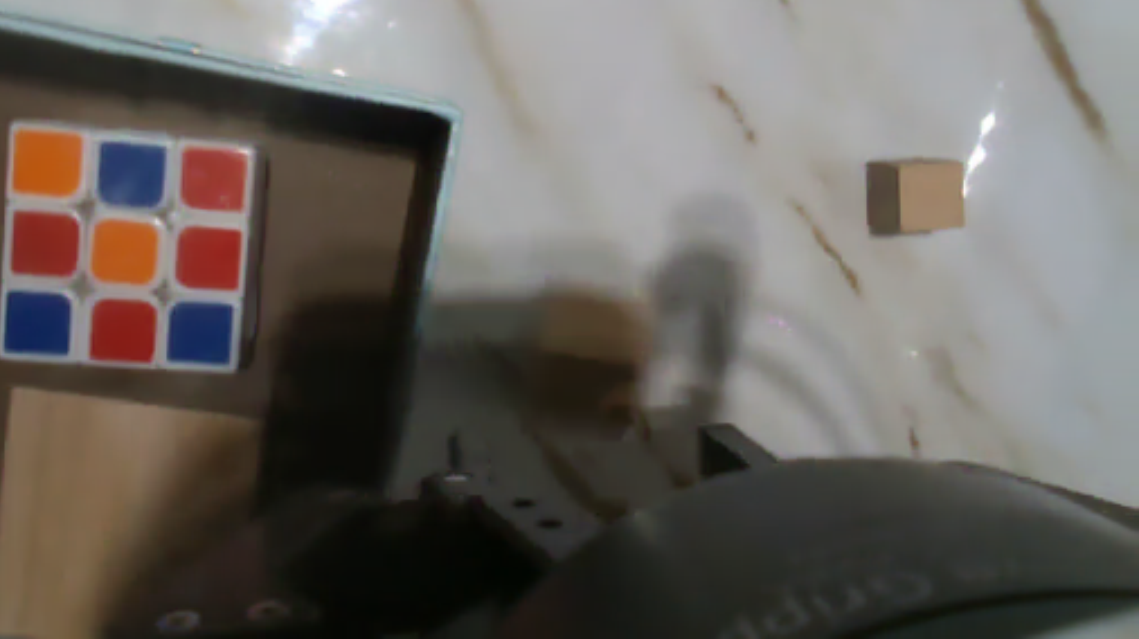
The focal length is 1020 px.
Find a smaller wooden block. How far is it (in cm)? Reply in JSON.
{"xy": [917, 185], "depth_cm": 30.1}
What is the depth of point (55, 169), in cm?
23.4
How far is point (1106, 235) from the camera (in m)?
0.331
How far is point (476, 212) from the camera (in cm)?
30.7
